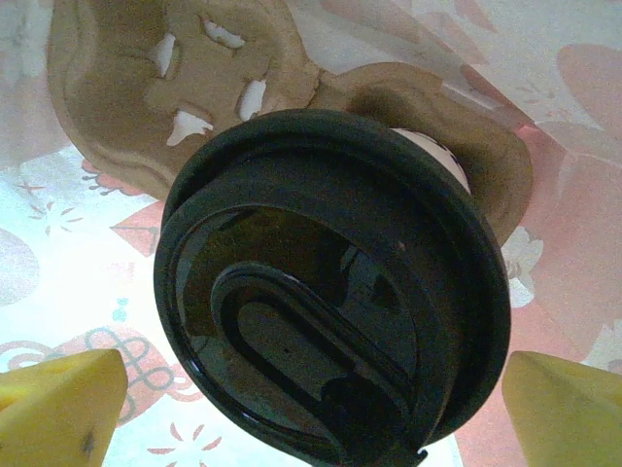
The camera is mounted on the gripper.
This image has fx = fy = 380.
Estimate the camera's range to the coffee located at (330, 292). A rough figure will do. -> Around 3 inches
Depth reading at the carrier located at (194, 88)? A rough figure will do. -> Around 8 inches
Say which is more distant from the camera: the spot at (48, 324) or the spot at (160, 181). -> The spot at (48, 324)
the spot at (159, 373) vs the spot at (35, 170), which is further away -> The spot at (159, 373)
